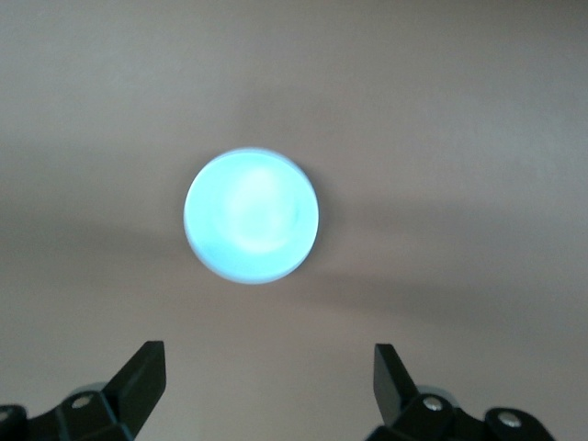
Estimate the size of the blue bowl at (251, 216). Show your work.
Physical span ≈ 12.1 cm
Edges: (183, 208), (318, 223)
Span in pixels = √((318 - 183)² + (223 - 208)²) = 136 px
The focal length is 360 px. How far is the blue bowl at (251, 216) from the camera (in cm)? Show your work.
Depth = focal length × physical span / span in pixels = 360 × 12.1 / 136 = 32.0 cm
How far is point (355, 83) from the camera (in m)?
0.329
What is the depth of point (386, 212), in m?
0.354
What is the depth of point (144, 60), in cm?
32.7
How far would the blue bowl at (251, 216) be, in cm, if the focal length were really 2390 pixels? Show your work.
Depth = focal length × physical span / span in pixels = 2390 × 12.1 / 136 = 212.6 cm
